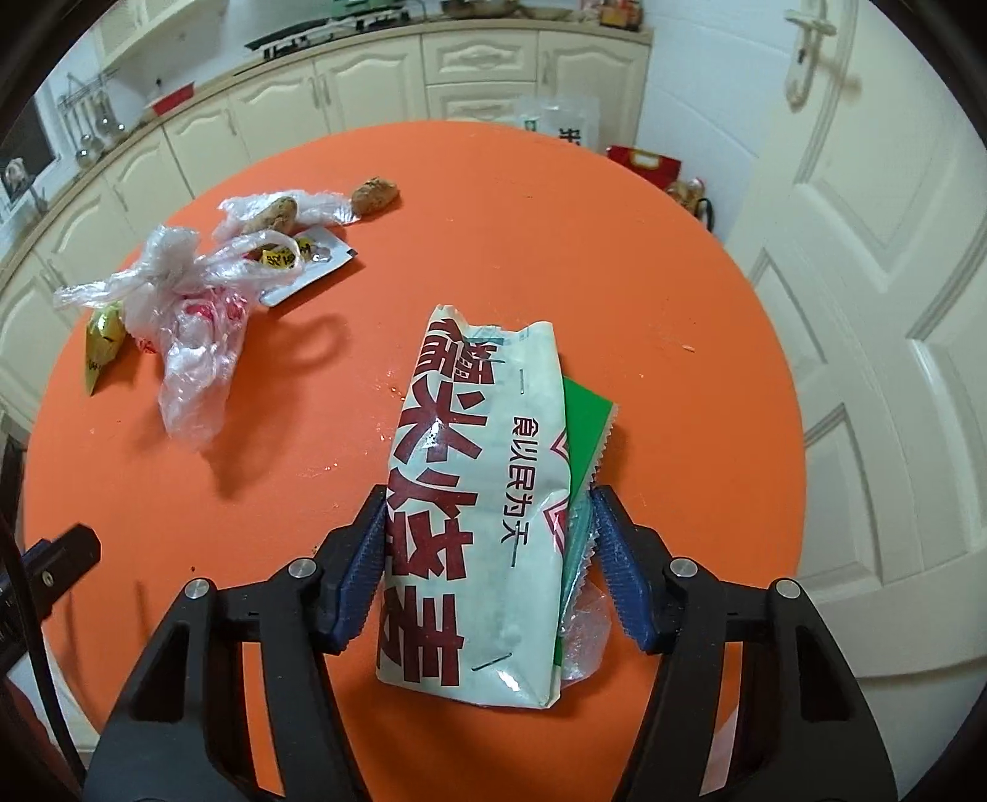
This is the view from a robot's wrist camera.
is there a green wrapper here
yes
